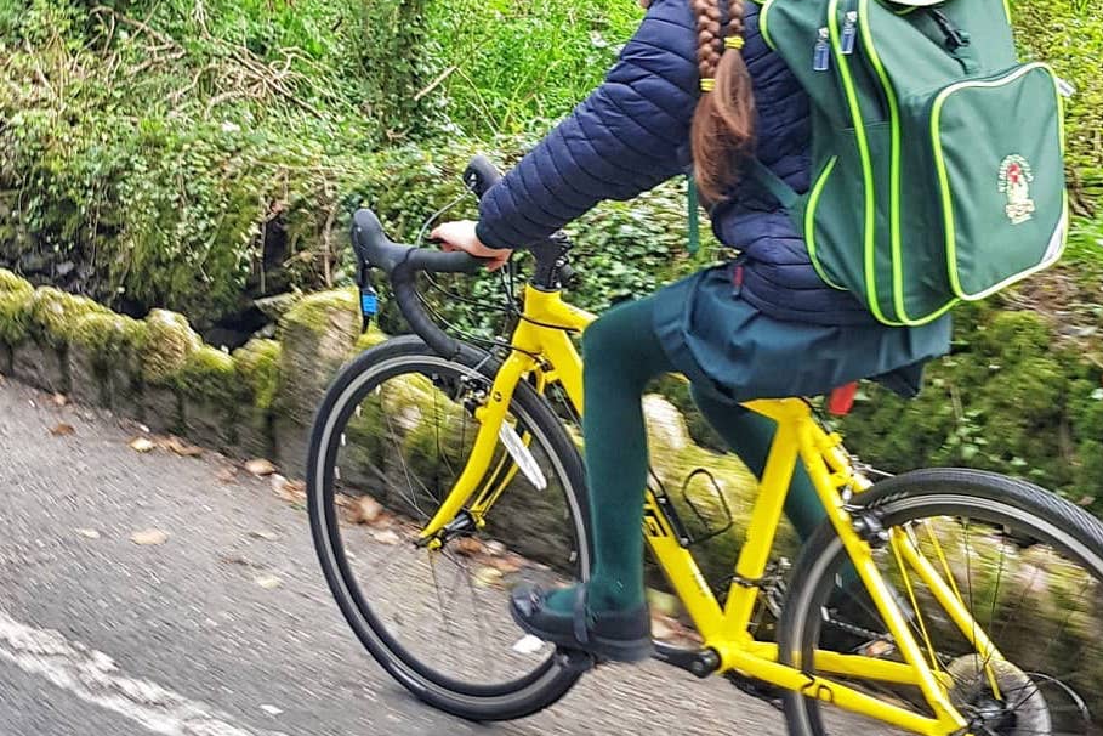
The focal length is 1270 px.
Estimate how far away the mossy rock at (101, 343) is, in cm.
571.5
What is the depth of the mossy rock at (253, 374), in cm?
509.4
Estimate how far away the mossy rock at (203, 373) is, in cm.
527.7
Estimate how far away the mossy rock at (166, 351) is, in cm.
547.3
